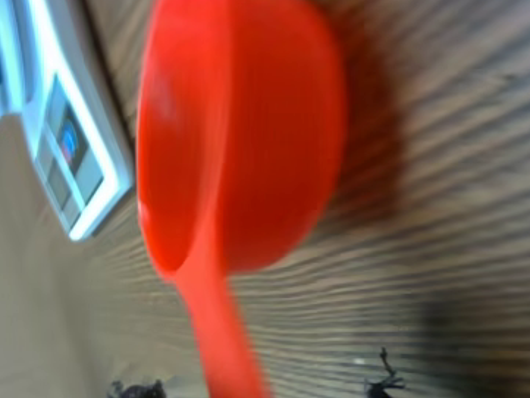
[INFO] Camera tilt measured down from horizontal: 32 deg
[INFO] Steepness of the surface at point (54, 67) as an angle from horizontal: 5 deg
